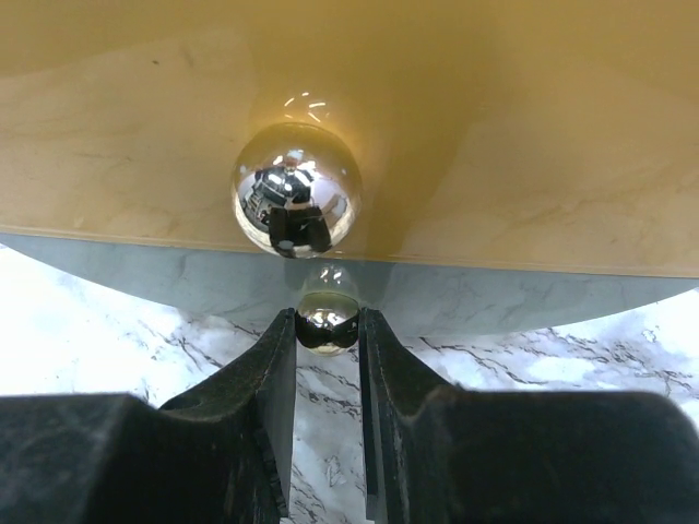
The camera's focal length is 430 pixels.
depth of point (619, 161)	95 millimetres
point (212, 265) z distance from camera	143 millimetres
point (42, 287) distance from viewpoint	219 millimetres
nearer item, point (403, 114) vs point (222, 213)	point (403, 114)
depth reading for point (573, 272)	129 millimetres
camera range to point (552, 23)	73 millimetres
